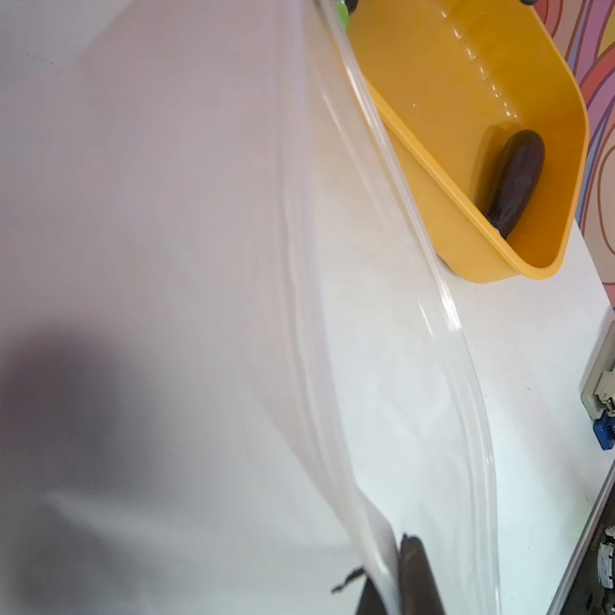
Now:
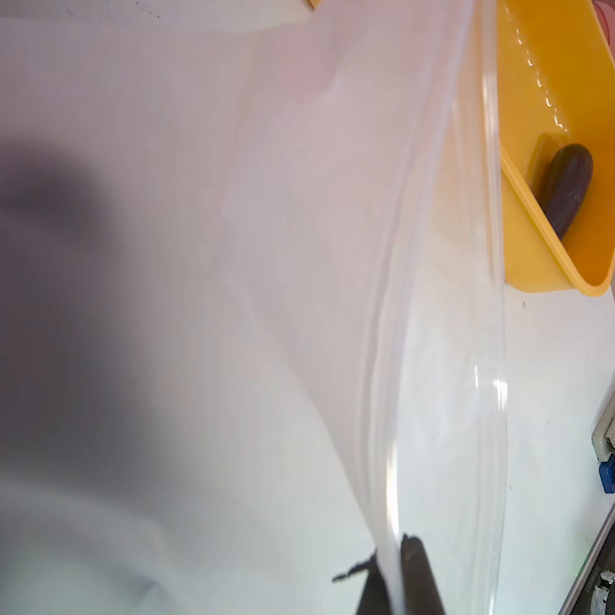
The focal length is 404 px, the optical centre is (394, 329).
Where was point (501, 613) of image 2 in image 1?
[499, 583]
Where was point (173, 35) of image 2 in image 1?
[65, 78]
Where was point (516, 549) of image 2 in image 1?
[508, 518]
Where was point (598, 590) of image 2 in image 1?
[603, 547]
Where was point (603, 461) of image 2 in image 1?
[596, 419]
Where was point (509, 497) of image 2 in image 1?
[493, 469]
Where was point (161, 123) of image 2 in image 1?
[65, 165]
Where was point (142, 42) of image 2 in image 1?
[34, 91]
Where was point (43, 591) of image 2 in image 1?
out of view
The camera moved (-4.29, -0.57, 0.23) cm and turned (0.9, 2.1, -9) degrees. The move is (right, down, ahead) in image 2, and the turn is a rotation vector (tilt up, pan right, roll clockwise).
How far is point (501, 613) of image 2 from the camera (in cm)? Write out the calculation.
Same point in image 1: (499, 583)
Lens distortion: small, but non-square pixels can throw off triangulation
Depth by eye ≈ 30.8 cm
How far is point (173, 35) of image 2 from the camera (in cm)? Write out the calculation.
Same point in image 1: (65, 78)
Lens distortion: small, but non-square pixels can throw off triangulation
Depth by eye ≈ 18.8 cm
